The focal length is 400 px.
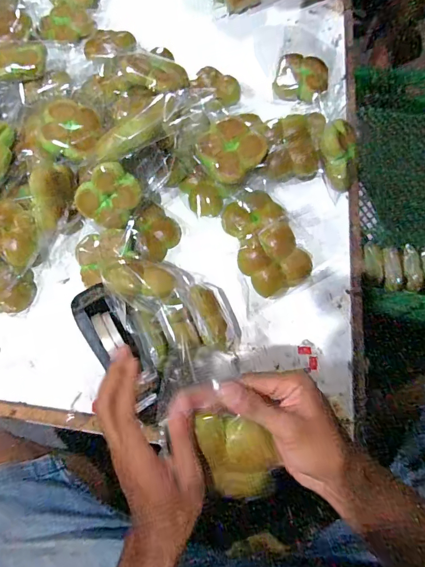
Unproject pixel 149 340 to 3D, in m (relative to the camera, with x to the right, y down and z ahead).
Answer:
(-0.086, 0.076, 0.547)

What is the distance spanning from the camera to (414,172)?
3.386 feet

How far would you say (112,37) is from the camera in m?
0.810

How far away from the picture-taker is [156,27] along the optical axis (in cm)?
86.6

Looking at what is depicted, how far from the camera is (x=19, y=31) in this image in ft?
2.597

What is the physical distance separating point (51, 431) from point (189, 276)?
0.321 metres

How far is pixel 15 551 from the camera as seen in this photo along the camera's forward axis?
46.4 centimetres

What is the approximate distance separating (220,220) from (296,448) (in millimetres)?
431

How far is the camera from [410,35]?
929 millimetres

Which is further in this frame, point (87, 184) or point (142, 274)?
point (87, 184)

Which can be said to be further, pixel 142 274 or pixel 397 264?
pixel 397 264

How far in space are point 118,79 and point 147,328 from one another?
0.508 meters

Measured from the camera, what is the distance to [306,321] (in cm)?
66.1

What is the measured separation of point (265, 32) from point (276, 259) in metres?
0.576

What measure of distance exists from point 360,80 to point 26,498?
3.723 ft

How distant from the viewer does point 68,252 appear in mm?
692

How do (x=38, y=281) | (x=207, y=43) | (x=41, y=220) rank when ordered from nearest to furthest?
(x=41, y=220), (x=38, y=281), (x=207, y=43)

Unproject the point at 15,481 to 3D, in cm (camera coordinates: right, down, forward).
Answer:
(-24.4, 24.3, 50.2)

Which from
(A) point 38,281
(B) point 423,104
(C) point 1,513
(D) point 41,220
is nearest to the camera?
(C) point 1,513

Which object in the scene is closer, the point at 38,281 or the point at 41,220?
the point at 41,220

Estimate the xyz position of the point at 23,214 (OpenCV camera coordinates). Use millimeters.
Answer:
(-323, -117, 650)

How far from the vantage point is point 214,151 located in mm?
661

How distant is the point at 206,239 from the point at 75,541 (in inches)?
18.07
